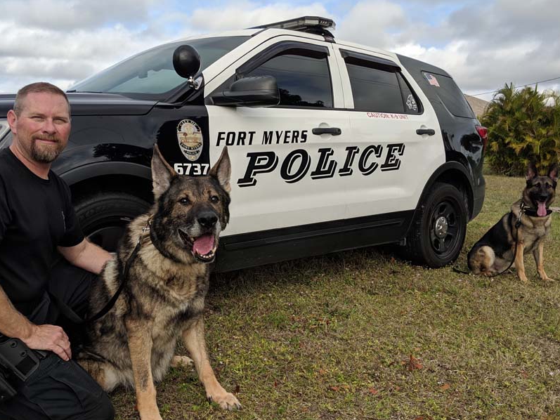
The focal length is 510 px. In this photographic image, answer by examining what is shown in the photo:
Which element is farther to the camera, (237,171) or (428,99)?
(428,99)

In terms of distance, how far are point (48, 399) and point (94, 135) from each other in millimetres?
1406

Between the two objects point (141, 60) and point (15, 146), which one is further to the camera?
point (141, 60)

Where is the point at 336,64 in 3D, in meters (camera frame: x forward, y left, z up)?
(4.25, -0.48, 1.23)

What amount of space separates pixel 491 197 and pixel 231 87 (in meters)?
10.3

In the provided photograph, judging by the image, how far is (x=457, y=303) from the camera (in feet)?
14.1

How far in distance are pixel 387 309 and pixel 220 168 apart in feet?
6.90

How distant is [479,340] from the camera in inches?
140

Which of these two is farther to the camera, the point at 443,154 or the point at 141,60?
the point at 443,154

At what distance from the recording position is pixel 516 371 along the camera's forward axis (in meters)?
3.10

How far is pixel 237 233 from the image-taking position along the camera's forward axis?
11.6 ft

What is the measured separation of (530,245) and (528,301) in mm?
971

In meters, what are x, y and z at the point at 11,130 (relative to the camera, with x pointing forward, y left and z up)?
(2.49, 1.31, 0.39)

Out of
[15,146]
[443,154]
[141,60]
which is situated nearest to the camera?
[15,146]

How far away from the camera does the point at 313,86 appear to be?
13.3 ft

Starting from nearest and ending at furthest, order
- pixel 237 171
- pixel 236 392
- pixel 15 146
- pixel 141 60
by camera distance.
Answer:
pixel 15 146 < pixel 236 392 < pixel 237 171 < pixel 141 60

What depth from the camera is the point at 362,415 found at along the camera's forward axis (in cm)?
263

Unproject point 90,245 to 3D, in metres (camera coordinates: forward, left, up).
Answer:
(2.85, 1.06, -0.20)

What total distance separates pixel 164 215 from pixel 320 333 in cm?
162

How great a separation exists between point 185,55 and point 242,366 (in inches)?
76.2

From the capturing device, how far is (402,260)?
538cm

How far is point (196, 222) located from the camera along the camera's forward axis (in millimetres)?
2447

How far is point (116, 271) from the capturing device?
8.73 ft
